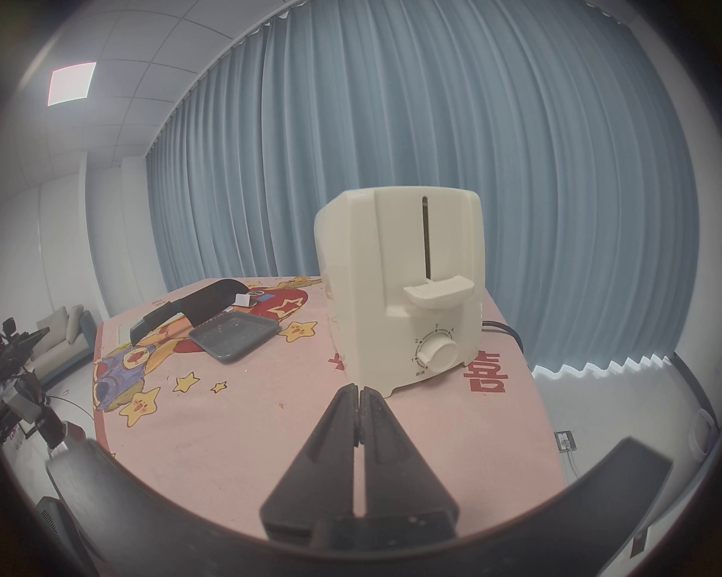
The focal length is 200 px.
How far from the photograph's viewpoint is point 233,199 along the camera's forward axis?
128.0 cm

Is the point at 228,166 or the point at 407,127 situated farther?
the point at 228,166

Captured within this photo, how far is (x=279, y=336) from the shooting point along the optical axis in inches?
10.64

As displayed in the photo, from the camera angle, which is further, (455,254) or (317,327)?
(317,327)

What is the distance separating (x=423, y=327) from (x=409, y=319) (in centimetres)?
1.4

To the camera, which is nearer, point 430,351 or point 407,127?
point 430,351

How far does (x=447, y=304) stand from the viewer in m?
0.117

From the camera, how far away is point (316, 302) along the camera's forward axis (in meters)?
0.383

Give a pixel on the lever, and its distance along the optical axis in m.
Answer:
[438, 291], 0.120 m

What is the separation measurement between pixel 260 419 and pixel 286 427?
0.089ft

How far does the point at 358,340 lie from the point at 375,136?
1.056 m

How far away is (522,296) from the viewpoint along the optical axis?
2.704 feet

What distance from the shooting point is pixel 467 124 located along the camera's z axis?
2.174ft

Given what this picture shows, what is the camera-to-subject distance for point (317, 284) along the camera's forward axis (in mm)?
508

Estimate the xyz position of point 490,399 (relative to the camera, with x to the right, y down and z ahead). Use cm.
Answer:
(10.8, 9.2, 13.0)

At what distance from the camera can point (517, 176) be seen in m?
0.659

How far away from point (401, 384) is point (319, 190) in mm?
1120

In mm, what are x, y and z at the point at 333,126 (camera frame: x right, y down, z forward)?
(-149, -881, 866)
